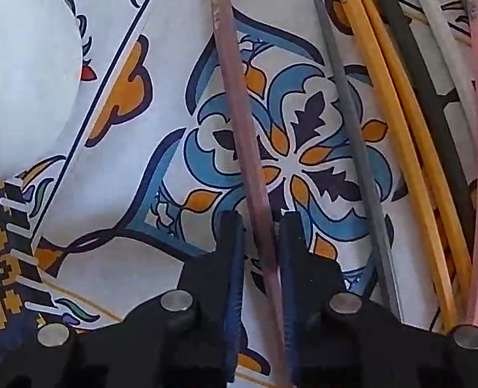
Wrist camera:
<question>At what distance from the camera does the mauve stick at (237, 96) appear?</question>
<answer>129 mm</answer>
<question>At what distance from the camera does the surface at (315, 302) appear?</question>
<answer>83 mm</answer>
<question>At what distance from the camera does the surface at (73, 311) appear?</question>
<answer>133 mm</answer>
<question>At what distance from the camera does the surface at (100, 21) appear?</question>
<answer>135 mm</answer>
<question>At what distance from the camera does the surface at (425, 51) appear?</question>
<answer>129 mm</answer>
<question>At what distance from the camera does the surface at (268, 115) appear?</question>
<answer>131 mm</answer>
<question>The surface at (73, 311) from the surface at (100, 21), distance?</question>
<answer>107 mm</answer>
<question>I'm checking: the surface at (24, 226) further than 60 mm from the camera? Write 1 for yes and 0 for no.</question>
<answer>1</answer>
